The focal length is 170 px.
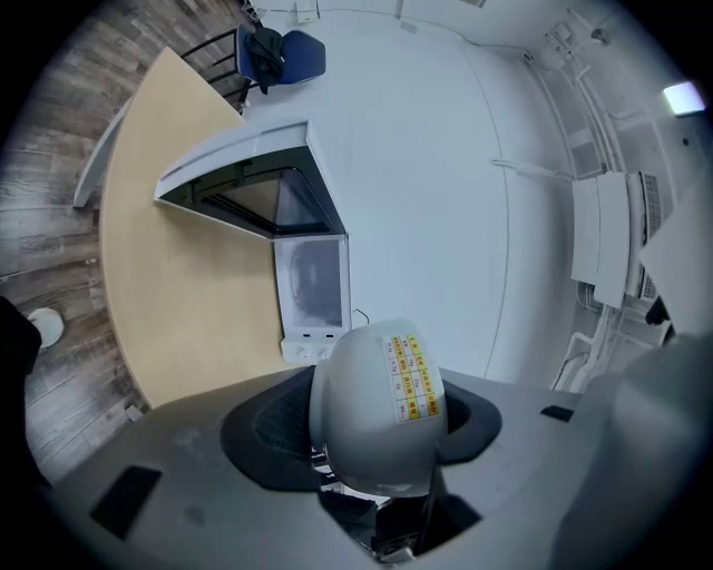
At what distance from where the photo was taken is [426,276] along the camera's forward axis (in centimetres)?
102.3

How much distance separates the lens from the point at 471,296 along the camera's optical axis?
1048 mm

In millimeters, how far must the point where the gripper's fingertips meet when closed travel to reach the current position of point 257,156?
205

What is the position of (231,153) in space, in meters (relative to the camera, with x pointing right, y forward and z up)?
(-0.129, 0.120, 0.133)

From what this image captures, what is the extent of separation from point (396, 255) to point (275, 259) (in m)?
0.71

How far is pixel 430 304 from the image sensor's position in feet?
3.48

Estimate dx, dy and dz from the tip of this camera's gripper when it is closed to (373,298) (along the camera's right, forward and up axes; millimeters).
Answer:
(88, 948, -43)

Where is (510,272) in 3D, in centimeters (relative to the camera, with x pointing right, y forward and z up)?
(113.8, 100.5, 8.7)

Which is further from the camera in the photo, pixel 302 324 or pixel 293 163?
pixel 302 324

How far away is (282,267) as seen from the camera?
488 millimetres

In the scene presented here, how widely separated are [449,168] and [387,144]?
16.62 inches

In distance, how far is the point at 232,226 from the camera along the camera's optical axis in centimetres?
31.1

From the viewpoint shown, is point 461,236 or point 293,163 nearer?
point 293,163

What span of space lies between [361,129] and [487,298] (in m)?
1.43

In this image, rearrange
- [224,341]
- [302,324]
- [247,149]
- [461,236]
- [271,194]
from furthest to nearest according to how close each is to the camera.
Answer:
[461,236]
[302,324]
[224,341]
[271,194]
[247,149]

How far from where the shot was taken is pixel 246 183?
0.556ft

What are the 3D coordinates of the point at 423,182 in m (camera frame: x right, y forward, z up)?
(0.398, 0.898, 0.623)

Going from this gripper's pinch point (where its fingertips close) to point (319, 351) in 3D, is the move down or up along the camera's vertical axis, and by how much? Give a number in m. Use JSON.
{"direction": "down", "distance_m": 0.158}

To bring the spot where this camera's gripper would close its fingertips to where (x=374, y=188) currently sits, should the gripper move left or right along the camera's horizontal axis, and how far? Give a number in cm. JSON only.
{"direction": "right", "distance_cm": 8.8}

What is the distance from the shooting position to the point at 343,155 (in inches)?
34.36

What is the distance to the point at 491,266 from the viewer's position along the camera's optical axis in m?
1.00

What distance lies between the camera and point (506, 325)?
43.04 inches

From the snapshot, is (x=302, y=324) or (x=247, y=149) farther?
(x=302, y=324)

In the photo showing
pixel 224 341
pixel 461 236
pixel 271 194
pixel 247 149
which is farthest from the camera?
pixel 461 236

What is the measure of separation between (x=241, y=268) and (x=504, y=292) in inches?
60.66

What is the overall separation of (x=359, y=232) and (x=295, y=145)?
2.865 feet

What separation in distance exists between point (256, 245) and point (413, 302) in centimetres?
93.6
